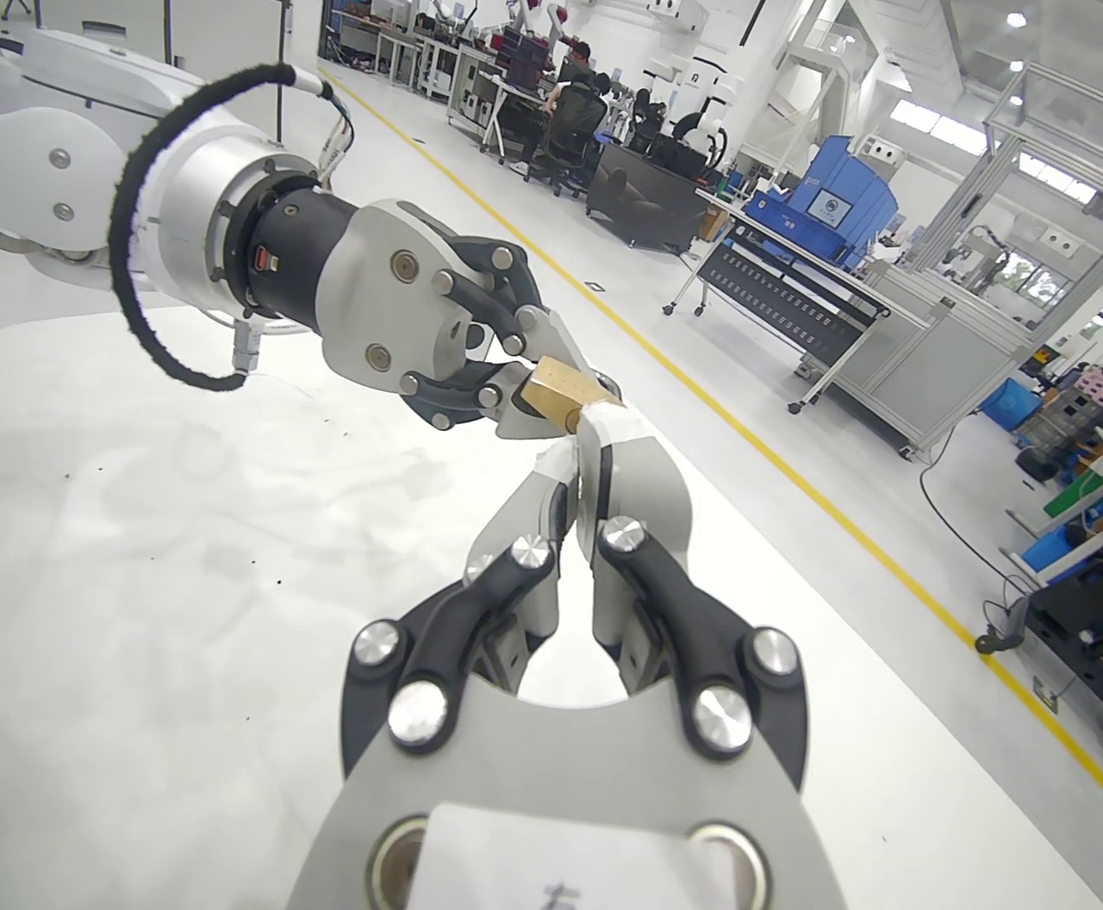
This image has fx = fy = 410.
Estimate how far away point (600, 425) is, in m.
0.116
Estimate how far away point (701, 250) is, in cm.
440.4
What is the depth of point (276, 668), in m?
0.232
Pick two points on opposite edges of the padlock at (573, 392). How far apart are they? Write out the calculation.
Physical span ≈ 2.3 cm
Endpoints: (554, 422), (584, 375)
Span in pixels = √((584 − 554)² + (422 − 375)²) = 56 px
